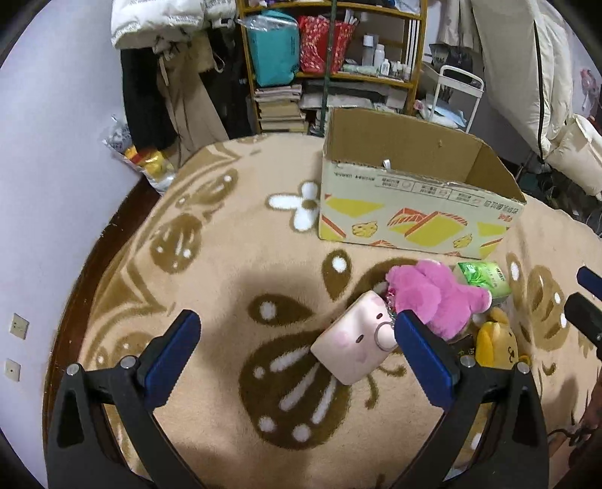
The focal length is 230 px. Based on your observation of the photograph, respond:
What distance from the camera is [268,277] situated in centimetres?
25.0

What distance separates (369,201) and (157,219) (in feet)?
1.106

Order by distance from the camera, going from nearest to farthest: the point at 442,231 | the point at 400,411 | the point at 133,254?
the point at 400,411, the point at 442,231, the point at 133,254

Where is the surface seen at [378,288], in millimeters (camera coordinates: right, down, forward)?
(88, 47, 239)

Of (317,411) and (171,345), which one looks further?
(317,411)

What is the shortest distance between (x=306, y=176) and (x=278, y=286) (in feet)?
0.609

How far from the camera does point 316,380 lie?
0.193 metres

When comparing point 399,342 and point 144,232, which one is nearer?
point 399,342

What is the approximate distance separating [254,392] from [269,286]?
0.369 ft

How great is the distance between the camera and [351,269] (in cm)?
25.3

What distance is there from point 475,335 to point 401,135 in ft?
0.920

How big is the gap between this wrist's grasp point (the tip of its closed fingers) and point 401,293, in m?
0.098

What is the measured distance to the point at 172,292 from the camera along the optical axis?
259mm

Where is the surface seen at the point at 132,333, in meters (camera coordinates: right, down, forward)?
(-0.214, 0.113, 0.227)

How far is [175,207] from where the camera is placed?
352mm

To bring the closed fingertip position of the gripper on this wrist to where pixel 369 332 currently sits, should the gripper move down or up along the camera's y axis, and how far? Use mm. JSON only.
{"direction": "down", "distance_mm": 34}

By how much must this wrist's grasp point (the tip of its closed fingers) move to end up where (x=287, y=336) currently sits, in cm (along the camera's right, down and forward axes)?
(-1.0, 5.4, 8.3)

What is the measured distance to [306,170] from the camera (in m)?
0.358

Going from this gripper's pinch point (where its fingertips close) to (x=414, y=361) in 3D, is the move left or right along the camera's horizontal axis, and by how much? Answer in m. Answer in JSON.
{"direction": "right", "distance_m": 0.051}

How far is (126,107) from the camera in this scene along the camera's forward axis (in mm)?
588

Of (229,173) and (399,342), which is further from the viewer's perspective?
(229,173)

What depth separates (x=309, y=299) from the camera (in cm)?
23.3

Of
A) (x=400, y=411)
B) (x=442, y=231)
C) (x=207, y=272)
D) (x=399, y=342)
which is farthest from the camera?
(x=207, y=272)

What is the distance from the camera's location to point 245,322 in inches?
8.77

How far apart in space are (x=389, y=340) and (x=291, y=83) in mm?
981

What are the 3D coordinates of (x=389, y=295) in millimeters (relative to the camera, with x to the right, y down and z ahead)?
(79, 43, 185)

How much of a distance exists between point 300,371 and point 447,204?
0.707 feet
